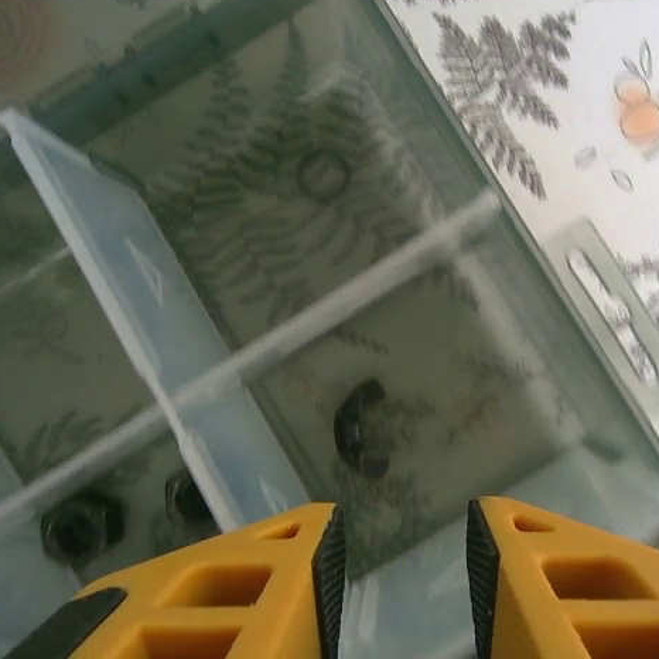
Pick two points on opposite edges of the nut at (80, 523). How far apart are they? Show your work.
Real size ≈ 1.7 cm
Opposite edges: (65, 500), (100, 553)
Apparent size = √((100 − 65)² + (553 − 500)²) = 64 px
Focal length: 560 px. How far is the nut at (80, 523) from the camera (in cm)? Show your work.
Distance from the camera = focal length × real size / apparent size = 560 × 1.7 / 64 = 14.9 cm
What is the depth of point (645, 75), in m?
0.160
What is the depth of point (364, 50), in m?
0.161
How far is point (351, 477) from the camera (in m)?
0.158
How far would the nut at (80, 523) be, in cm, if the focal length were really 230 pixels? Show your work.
Distance from the camera = focal length × real size / apparent size = 230 × 1.7 / 64 = 6.1 cm
